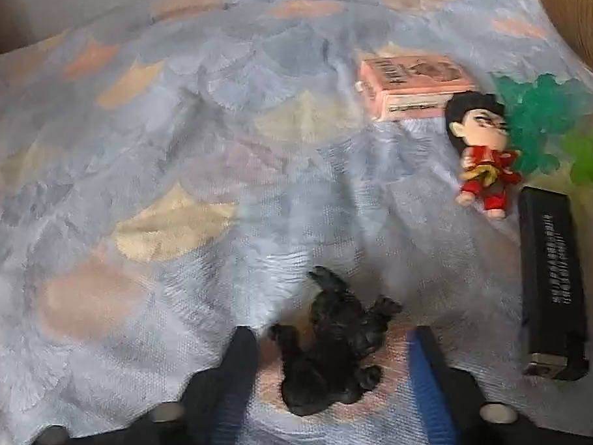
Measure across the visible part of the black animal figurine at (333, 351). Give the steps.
True span ≈ 3.8 cm
Opposite edges: (275, 323), (382, 376)
Span in pixels = √((382 − 275)² + (376 − 323)²) = 119 px
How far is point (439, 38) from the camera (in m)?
0.268
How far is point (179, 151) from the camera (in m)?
0.190
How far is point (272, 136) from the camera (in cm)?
19.5
